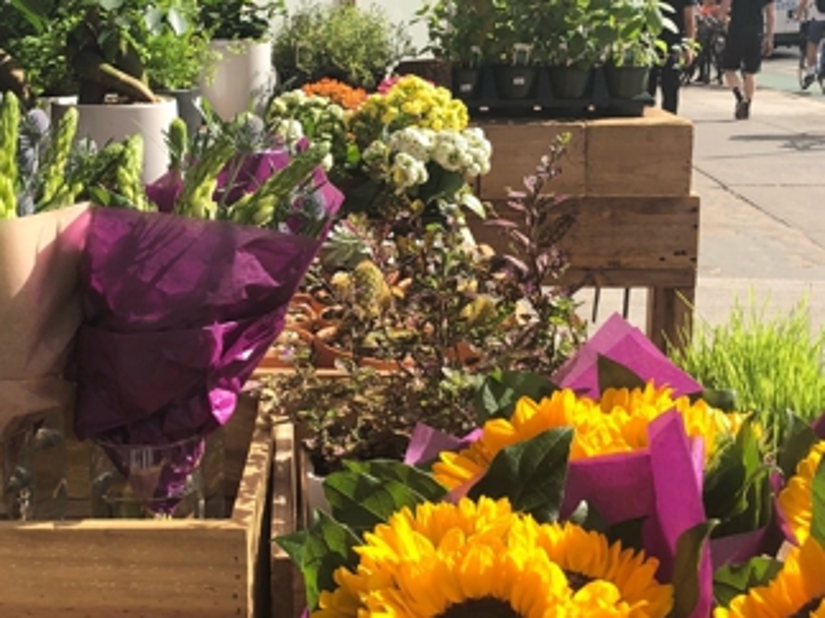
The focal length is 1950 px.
the purple paper wrapping at (177, 320) measured width: 0.2 m
the purple paper wrapping at (177, 320)–the clear glass cup at (157, 478) distance: 0.2 m
